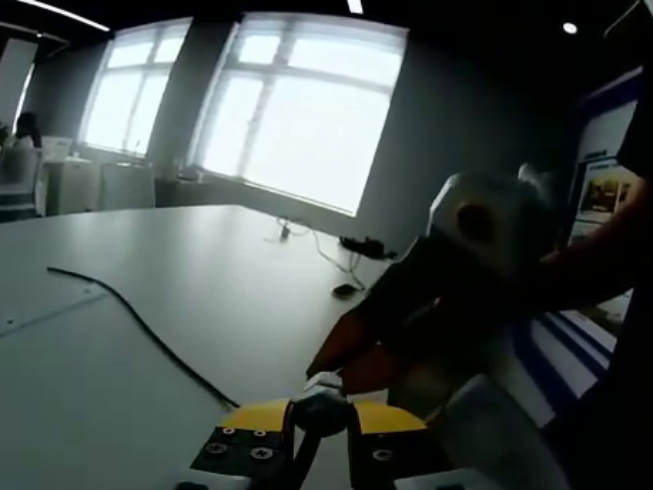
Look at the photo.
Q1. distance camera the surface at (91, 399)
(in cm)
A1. 25.3 cm.

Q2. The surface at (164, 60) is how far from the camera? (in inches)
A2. 116.4 in.

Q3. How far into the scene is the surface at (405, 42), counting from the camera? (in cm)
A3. 218.5 cm.

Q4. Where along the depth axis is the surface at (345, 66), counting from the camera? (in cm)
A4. 244.9 cm.

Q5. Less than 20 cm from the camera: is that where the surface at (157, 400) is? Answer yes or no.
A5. No.

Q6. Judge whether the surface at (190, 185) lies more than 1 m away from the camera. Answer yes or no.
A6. Yes.

